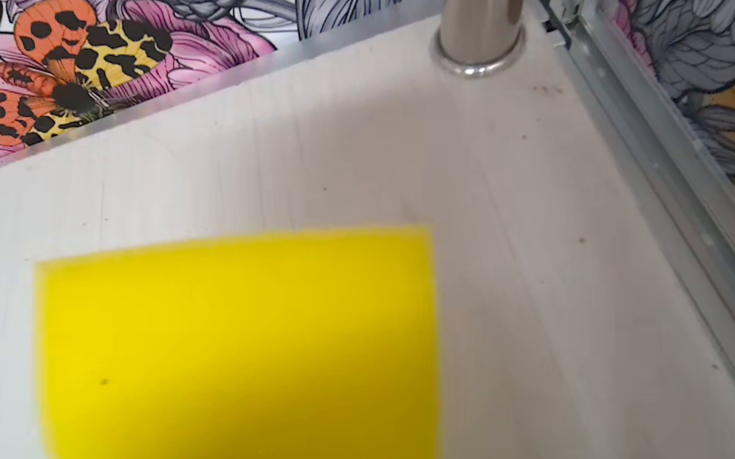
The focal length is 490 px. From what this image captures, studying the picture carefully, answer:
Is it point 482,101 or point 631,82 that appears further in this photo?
point 631,82

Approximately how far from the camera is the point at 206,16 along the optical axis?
29.5 cm

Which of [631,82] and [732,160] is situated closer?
[732,160]

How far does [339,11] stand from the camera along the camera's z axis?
0.321 meters

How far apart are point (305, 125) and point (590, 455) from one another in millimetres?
136

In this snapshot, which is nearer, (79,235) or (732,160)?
(79,235)

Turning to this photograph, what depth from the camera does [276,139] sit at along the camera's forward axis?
0.654 ft

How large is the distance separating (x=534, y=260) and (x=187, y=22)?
0.243m

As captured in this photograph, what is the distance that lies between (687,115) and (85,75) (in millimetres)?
353

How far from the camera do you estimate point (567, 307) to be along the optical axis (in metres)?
0.162

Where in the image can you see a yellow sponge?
(241, 379)

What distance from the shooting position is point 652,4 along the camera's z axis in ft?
1.018

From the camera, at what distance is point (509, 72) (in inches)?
7.79

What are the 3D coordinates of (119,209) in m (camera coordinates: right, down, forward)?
(-0.108, -0.008, 0.194)

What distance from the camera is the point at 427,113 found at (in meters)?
0.196

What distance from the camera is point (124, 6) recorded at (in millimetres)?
271

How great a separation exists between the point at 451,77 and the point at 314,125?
5.4 cm

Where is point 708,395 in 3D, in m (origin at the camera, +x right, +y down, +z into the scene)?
(0.082, 0.039, 0.149)
